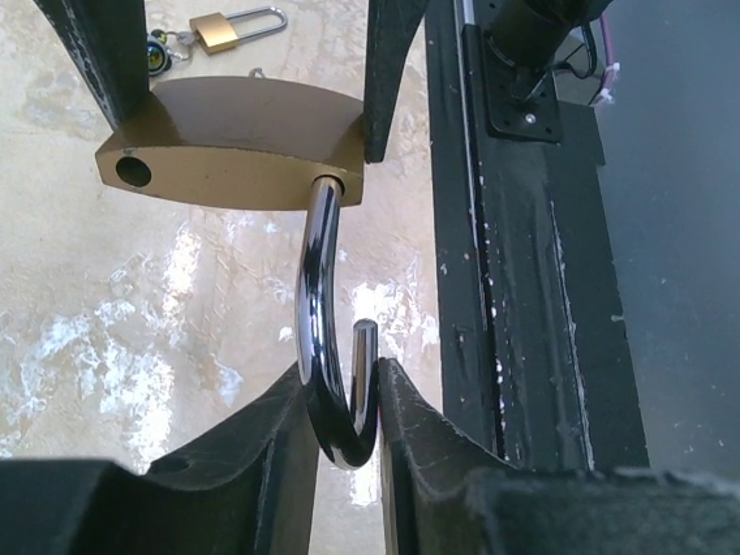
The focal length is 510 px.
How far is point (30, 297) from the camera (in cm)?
30.0
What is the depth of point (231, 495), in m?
0.060
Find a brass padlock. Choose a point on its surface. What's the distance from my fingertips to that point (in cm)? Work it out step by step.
Where the fingertips would meet: at (350, 369), depth ~ 14.8 cm
Brass padlock: at (235, 143), depth ~ 12.5 cm
Ahead = object depth - fingertip depth = 12.5 - 14.8 = -2.3 cm
Right of the fingertips ~ -2.7 cm
Down from the fingertips ~ -5.9 cm
Distance = sqrt(ahead**2 + right**2 + down**2) = sqrt((-2.3)**2 + (-2.7)**2 + (-5.9)**2) = 6.9 cm
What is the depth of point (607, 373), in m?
0.373
